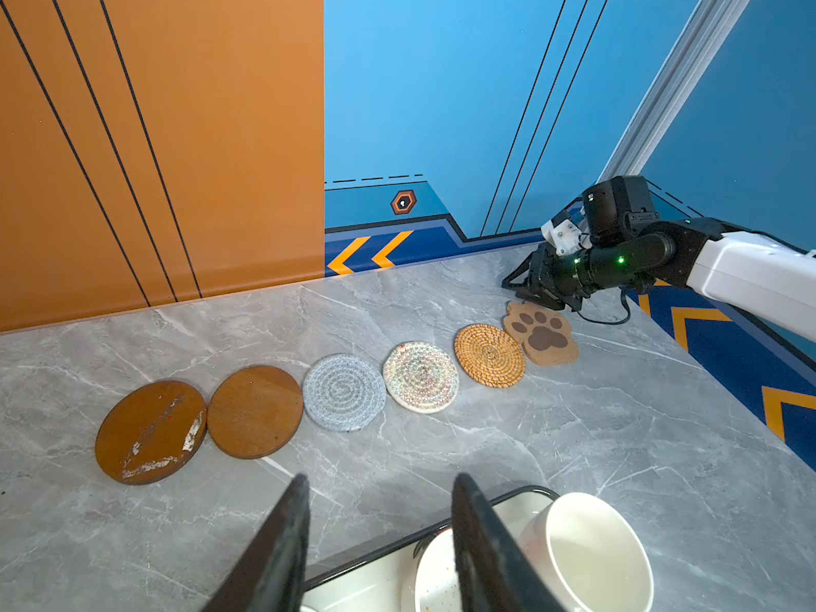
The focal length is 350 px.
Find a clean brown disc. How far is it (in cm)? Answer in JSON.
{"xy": [254, 411], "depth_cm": 41.4}
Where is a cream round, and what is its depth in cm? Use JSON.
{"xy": [421, 376], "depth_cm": 47.9}
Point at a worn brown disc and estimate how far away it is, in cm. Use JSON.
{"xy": [150, 432], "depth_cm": 38.5}
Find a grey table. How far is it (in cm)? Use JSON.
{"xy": [596, 448], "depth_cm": 44.6}
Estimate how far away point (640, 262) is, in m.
0.39
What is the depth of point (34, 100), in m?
0.34
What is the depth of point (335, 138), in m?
0.47
